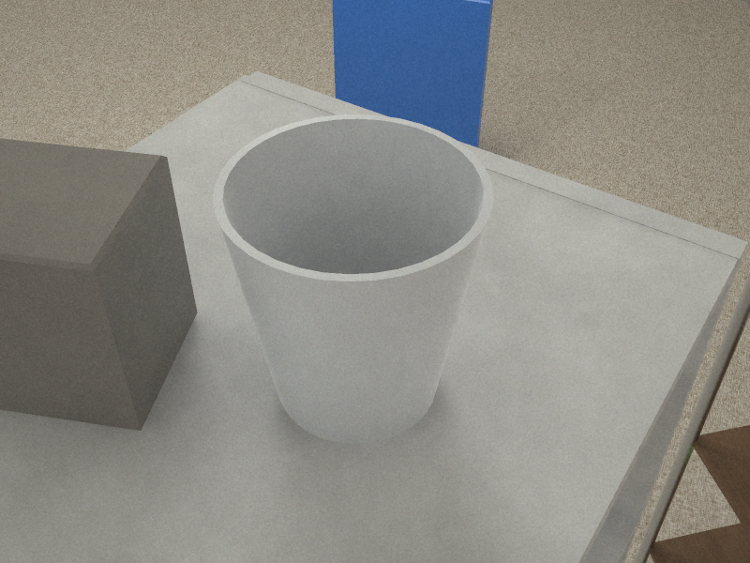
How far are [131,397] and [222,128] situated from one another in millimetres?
201

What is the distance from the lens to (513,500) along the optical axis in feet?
0.92

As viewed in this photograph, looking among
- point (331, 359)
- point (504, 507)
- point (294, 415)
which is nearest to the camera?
point (331, 359)

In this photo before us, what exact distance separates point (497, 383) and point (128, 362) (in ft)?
0.44

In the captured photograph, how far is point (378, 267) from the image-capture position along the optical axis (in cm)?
32.1

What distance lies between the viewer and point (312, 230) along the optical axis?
1.012 ft

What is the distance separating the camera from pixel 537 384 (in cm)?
31.8

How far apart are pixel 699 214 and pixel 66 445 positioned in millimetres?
2422

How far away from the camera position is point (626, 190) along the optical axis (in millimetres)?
2551

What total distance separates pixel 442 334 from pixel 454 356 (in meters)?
0.06

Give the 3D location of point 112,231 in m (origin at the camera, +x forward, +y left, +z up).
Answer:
(0.261, 0.081, 0.015)

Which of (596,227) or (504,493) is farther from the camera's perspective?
(596,227)

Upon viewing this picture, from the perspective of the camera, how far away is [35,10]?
3456 millimetres

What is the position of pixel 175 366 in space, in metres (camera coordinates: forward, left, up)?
(0.324, 0.076, -0.032)

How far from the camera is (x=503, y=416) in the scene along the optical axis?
1.005ft

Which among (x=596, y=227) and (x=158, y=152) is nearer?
(x=596, y=227)

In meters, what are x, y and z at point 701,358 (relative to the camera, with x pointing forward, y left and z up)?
(0.419, -0.162, -0.038)

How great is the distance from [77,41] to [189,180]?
3.15 metres

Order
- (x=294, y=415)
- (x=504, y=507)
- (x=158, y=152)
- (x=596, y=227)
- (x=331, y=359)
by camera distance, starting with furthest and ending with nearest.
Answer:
(x=158, y=152) > (x=596, y=227) > (x=294, y=415) > (x=504, y=507) > (x=331, y=359)

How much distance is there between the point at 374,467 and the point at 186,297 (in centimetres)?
10.1

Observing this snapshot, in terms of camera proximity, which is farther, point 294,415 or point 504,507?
point 294,415

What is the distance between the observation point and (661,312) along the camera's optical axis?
346 mm

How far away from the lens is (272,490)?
283mm
